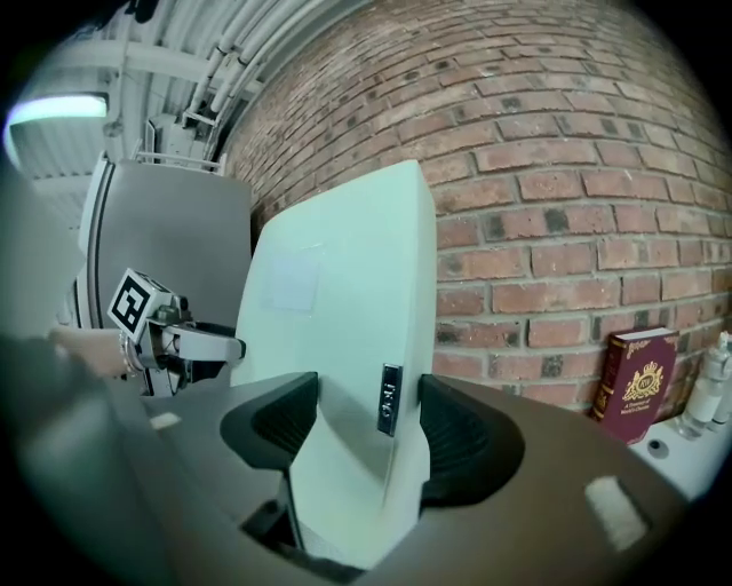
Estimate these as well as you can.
Find any box and give the pixel. Not visible? Then just say 'can't see it'.
(x=343, y=342)
What depth does the camera see the spot at pixel (x=382, y=261) at? Answer in a sentence.
The range from the camera to the spot at pixel (x=382, y=261) is 9.6 centimeters.
distance camera the spot at pixel (x=312, y=366)
Answer in a sentence.
The depth of the spot at pixel (x=312, y=366) is 10.2 centimeters.
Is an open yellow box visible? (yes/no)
No.
